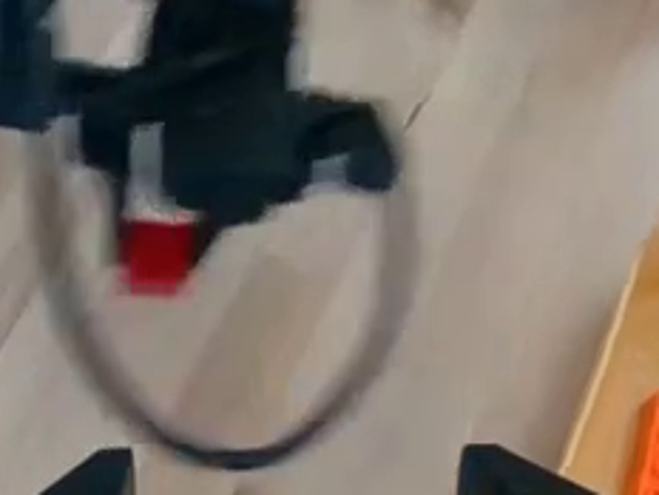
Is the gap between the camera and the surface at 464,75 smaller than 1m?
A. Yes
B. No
A
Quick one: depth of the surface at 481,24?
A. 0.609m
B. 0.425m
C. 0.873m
A
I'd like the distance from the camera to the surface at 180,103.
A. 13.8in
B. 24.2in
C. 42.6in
A
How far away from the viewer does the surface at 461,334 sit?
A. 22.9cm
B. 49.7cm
B
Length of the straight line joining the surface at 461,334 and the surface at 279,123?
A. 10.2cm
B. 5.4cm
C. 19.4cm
C
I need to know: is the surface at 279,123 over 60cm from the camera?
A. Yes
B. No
B
